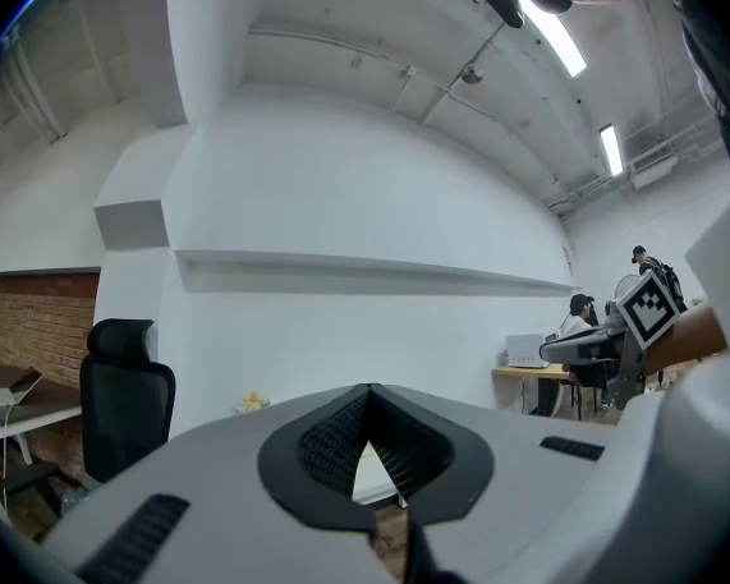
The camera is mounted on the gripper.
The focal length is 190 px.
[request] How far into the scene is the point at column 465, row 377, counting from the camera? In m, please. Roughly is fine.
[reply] 1.24 metres.
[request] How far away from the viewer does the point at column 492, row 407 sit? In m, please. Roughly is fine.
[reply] 1.29 metres.
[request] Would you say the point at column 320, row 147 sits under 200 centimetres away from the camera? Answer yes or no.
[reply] Yes.
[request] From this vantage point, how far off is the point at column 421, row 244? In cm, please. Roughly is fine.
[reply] 112 centimetres.
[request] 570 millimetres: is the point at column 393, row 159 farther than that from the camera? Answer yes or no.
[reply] Yes.
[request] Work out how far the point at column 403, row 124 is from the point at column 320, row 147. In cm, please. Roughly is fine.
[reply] 100 centimetres.
